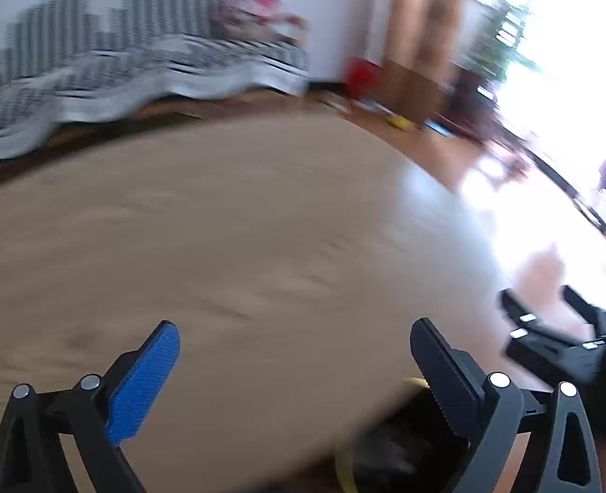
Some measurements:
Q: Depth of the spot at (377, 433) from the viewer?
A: 18.6 centimeters or so.
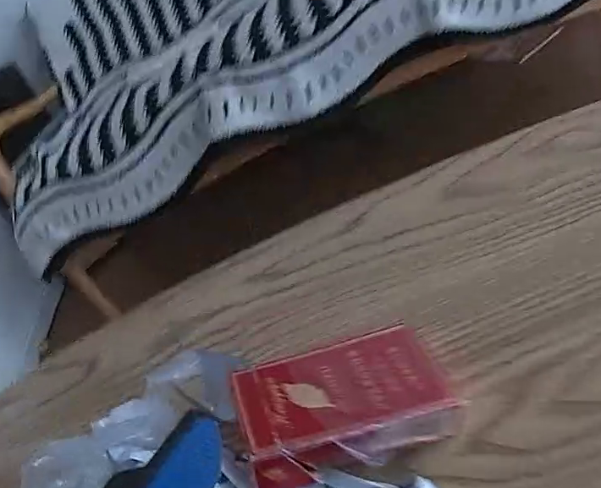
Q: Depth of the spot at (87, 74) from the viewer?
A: 139.8 centimeters or so.
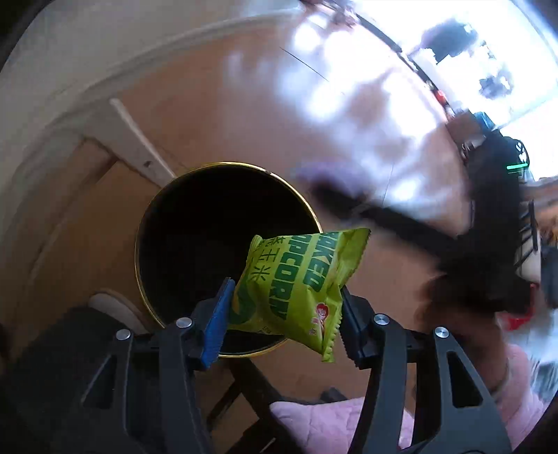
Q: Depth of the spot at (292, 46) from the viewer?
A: 88.1 centimeters or so.
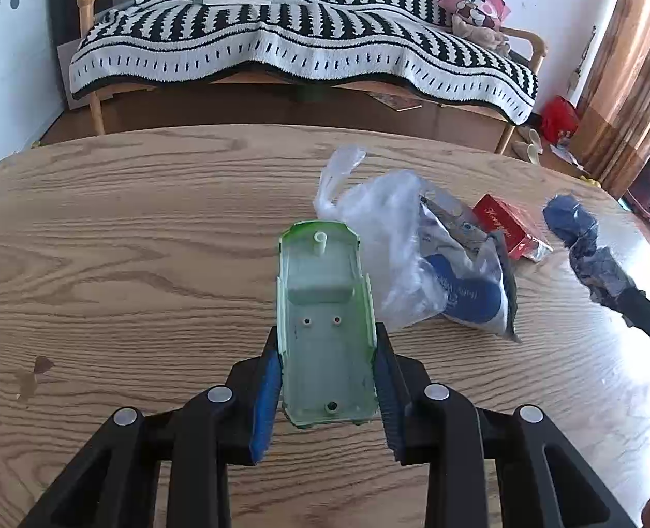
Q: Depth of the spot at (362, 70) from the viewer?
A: 80.4 centimeters or so.
